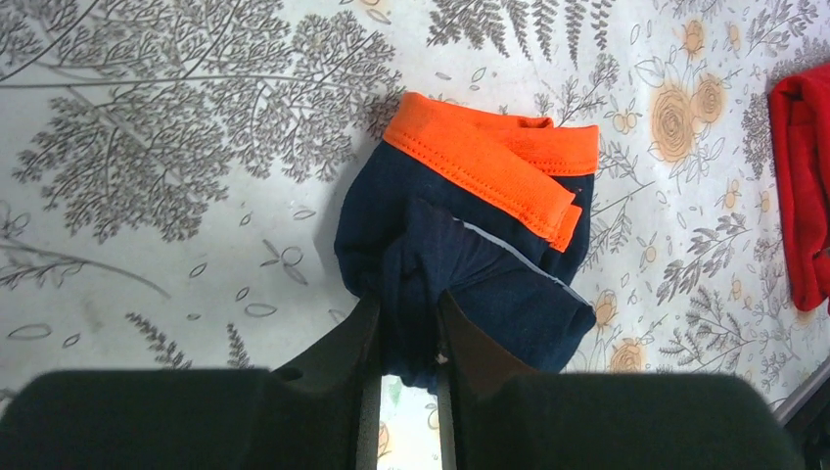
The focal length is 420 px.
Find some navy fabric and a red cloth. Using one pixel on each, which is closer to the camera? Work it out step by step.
Navy fabric: at (410, 254), depth ≈ 12.6 cm
Red cloth: at (800, 98), depth ≈ 28.5 cm
Depths: 12.6 < 28.5
Closer: navy fabric
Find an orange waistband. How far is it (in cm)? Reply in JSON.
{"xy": [499, 154], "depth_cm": 13.6}
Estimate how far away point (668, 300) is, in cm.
24.9
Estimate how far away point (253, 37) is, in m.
0.137
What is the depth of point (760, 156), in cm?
29.2
